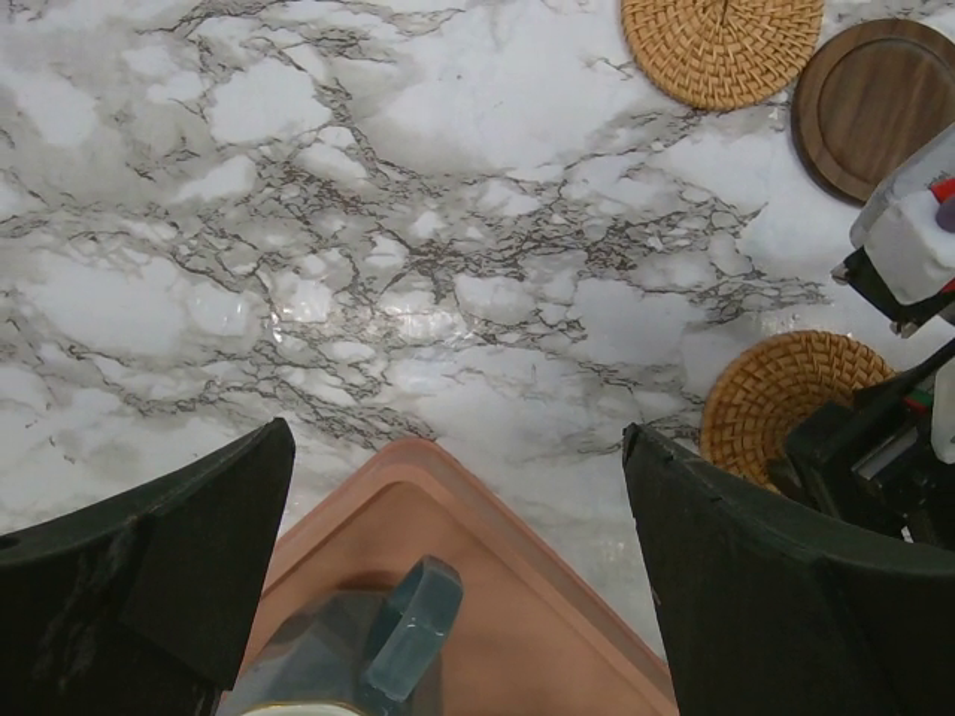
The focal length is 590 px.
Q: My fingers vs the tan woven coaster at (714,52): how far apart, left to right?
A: Right by 11.8 cm.
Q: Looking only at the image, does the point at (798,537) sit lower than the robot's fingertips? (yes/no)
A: Yes.
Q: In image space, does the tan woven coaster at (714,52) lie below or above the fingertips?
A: Above.
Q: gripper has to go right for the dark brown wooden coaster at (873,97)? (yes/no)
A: Yes.
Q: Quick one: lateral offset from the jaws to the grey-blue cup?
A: Left by 3.4 cm.
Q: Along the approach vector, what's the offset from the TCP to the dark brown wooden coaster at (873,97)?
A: Around 19.7 cm.
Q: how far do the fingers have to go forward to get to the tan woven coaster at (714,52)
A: Around 21.2 cm.
